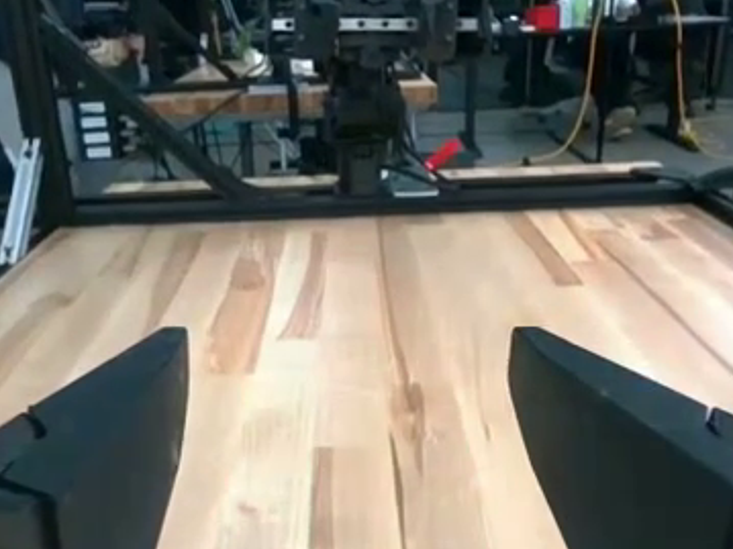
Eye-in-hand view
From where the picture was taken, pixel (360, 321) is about 52.9 cm away.
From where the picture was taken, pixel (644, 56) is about 431.5 cm away.
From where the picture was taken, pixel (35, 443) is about 6.5 cm away.
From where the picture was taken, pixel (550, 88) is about 428.9 cm away.
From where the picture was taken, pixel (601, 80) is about 412.6 cm away.
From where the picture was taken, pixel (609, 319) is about 52.4 cm away.
